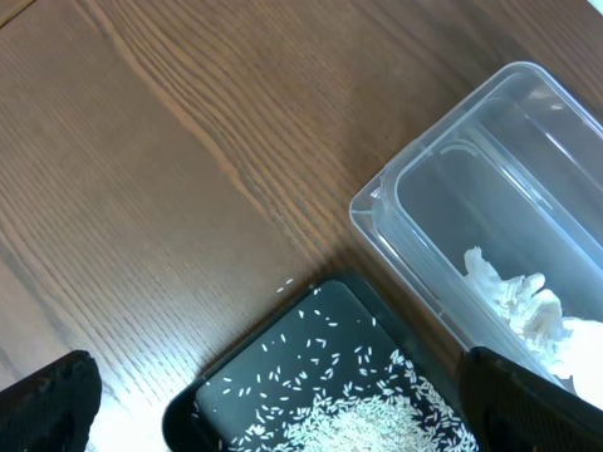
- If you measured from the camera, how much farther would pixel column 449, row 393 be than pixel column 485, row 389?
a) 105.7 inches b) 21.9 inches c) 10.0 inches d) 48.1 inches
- c
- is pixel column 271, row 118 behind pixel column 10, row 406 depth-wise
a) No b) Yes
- b
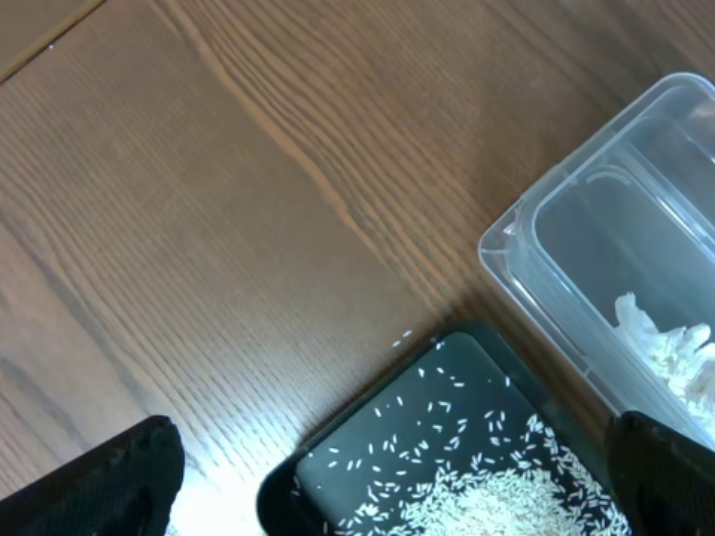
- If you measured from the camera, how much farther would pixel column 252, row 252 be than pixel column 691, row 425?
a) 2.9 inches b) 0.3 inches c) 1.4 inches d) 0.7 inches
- a
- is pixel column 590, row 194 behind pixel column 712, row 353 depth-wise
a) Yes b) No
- a
